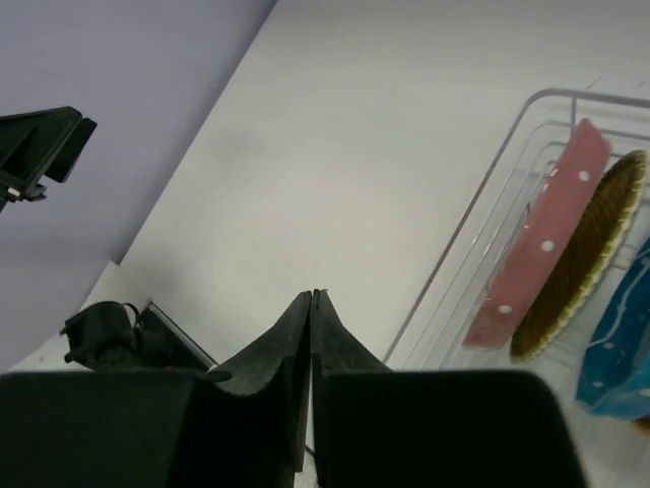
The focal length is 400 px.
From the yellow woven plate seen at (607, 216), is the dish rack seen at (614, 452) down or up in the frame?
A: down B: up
A: down
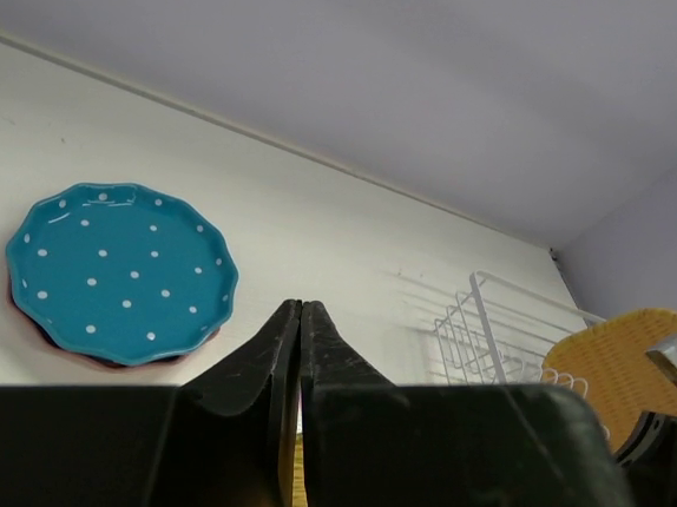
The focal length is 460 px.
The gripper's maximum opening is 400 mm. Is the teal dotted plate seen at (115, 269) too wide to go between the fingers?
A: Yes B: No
B: No
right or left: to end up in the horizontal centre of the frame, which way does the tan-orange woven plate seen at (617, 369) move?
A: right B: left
B: left
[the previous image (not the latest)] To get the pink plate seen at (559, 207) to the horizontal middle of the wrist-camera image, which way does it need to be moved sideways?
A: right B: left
B: left
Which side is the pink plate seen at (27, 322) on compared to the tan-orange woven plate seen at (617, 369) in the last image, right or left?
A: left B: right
A: left
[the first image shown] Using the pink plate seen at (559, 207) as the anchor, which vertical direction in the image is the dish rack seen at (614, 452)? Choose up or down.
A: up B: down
B: down
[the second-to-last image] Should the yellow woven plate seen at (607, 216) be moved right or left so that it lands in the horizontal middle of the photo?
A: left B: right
A: left
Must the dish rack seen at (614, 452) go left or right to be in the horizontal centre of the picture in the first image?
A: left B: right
A: left
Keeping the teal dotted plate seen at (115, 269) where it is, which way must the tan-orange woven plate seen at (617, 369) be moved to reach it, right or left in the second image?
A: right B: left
B: left
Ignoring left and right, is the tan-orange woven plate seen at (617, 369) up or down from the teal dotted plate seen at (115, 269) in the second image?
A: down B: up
A: down
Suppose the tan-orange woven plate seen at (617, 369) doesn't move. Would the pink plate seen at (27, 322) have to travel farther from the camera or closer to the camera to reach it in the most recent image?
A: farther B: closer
A: farther
